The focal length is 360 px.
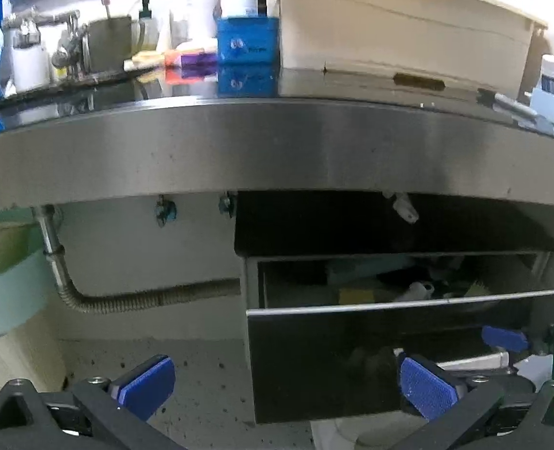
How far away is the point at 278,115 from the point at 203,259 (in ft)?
2.283

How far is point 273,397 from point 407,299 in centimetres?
24.4

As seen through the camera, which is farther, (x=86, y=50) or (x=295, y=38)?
(x=86, y=50)

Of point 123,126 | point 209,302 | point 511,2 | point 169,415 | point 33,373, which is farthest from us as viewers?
point 209,302

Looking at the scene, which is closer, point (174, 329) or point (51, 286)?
point (51, 286)

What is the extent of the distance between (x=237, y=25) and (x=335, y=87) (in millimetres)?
292

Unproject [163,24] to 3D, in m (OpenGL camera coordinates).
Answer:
(-0.237, 0.425, -0.643)

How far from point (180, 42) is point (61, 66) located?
24.9cm

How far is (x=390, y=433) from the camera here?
578 mm

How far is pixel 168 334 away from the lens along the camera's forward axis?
106.9cm

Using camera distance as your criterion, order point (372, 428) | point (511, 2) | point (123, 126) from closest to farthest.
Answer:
point (123, 126) < point (511, 2) < point (372, 428)

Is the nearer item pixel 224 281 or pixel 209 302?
pixel 224 281

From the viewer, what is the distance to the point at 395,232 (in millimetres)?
436

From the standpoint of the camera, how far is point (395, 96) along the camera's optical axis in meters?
0.292

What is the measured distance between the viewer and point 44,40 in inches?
24.15

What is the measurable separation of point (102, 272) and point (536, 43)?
112.0 centimetres

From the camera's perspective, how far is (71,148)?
0.842 ft

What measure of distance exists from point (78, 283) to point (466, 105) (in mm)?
1001

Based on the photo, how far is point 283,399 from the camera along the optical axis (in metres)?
0.374

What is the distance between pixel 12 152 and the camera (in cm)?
24.9

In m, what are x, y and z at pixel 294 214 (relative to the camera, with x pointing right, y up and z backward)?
(0.023, 0.014, -0.471)

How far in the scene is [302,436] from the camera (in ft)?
2.601

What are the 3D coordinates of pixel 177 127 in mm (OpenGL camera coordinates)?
(-75, 75, -259)
